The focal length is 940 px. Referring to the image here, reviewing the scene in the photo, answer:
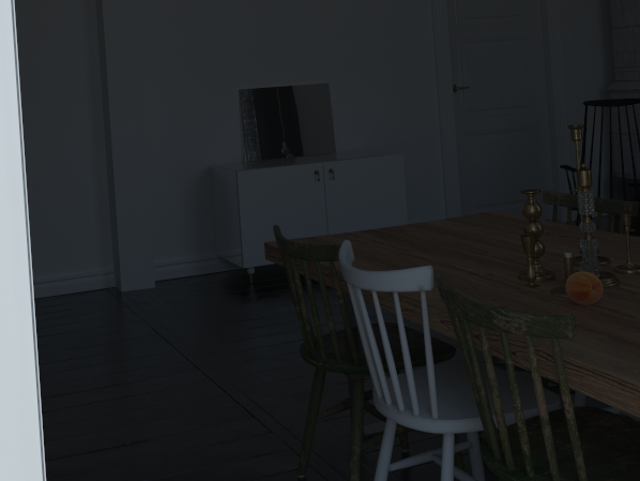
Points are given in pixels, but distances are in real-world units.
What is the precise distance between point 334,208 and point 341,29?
1388mm

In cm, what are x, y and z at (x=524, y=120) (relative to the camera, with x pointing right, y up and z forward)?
(162, 95, 758)

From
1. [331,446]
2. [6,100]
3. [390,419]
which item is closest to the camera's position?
[6,100]

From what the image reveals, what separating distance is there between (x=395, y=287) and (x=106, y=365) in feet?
8.31

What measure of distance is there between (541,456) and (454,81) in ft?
17.4

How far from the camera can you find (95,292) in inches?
242

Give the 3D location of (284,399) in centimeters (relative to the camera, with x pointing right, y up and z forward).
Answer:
(-15, -64, 404)

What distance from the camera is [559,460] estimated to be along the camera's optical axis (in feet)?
7.37

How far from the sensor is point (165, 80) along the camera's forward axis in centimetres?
624

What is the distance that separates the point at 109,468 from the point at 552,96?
17.2 feet

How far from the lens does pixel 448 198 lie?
7277 mm

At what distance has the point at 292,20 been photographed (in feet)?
21.6

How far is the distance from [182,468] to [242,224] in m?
2.75

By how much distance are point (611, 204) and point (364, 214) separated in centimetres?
306

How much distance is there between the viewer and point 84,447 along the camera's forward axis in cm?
362

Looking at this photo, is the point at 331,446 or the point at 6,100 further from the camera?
the point at 331,446

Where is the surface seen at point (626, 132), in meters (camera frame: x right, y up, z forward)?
(2.37, 0.85, 7.49)

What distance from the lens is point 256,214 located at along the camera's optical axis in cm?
605

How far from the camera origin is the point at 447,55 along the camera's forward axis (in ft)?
23.3

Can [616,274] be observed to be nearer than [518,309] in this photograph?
No

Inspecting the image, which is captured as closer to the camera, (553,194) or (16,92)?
(16,92)

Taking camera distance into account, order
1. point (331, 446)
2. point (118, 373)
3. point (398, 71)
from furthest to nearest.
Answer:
1. point (398, 71)
2. point (118, 373)
3. point (331, 446)

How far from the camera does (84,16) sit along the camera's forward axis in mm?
5948
